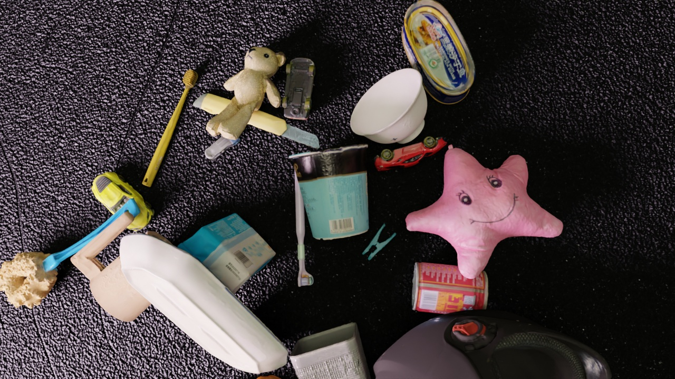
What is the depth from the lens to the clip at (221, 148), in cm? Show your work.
Opposite edges: (208, 159), (238, 138)
Actual size across the line of sight: about 5.5 cm
Apparent size = sqrt((238 - 208)^2 + (159 - 138)^2) = 37 px
Focal length: about 480 px
Distance = focal length * actual size / apparent size = 480 * 5.5 / 37 = 71.4 cm
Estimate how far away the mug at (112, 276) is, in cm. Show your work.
Opposite edges: (99, 234), (146, 309)
Actual size across the line of sight: about 12.6 cm
Apparent size = sqrt((146 - 99)^2 + (309 - 234)^2) = 89 px
Distance = focal length * actual size / apparent size = 480 * 12.6 / 89 = 68.0 cm
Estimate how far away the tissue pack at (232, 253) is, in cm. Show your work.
Opposite edges: (204, 226), (253, 275)
Actual size across the line of sight: about 9.4 cm
Apparent size = sqrt((253 - 204)^2 + (275 - 226)^2) = 69 px
Distance = focal length * actual size / apparent size = 480 * 9.4 / 69 = 65.4 cm
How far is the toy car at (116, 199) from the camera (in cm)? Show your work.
Opposite edges: (96, 176), (147, 224)
Actual size across the line of sight: about 10.5 cm
Apparent size = sqrt((147 - 96)^2 + (224 - 176)^2) = 70 px
Distance = focal length * actual size / apparent size = 480 * 10.5 / 70 = 72.0 cm
